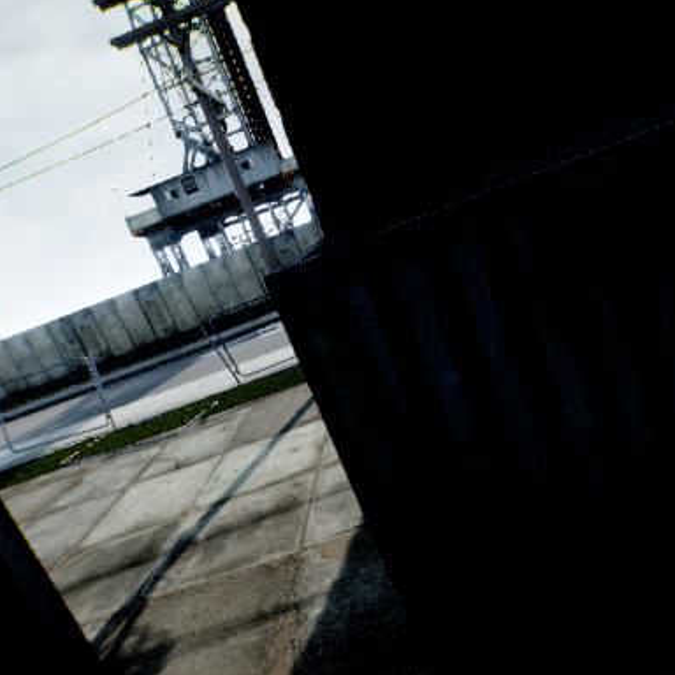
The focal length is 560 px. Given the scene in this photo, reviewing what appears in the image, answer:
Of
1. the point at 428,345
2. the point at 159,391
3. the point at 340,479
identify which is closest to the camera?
the point at 428,345

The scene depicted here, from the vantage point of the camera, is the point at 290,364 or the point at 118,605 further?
the point at 290,364

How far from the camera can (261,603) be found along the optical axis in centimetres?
547

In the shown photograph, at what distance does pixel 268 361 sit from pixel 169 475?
22.7ft

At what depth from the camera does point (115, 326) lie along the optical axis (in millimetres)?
29438

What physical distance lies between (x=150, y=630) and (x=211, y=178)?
27952 millimetres

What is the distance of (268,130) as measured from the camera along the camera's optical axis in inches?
1460

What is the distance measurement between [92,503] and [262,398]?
4078mm

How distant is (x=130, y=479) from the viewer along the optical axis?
10979 millimetres

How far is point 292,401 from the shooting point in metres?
11.8

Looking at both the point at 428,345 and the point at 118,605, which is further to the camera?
the point at 118,605

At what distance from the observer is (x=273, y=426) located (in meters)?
10.7

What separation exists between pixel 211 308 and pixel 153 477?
19.0 meters

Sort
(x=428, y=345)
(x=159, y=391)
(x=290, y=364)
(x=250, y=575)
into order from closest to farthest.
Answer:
(x=428, y=345) → (x=250, y=575) → (x=290, y=364) → (x=159, y=391)

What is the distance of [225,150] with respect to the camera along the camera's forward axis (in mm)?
10890

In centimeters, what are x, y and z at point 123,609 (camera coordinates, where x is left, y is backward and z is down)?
(238, -642, 308)

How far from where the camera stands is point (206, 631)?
5.39 metres

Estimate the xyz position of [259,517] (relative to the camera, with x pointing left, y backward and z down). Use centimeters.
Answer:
(99, -727, 234)

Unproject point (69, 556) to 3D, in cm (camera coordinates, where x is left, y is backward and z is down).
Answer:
(392, -851, 326)

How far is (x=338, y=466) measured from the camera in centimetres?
781

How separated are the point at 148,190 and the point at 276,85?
2913 centimetres

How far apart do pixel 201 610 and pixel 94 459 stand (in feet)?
29.1

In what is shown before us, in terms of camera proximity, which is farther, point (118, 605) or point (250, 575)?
point (118, 605)
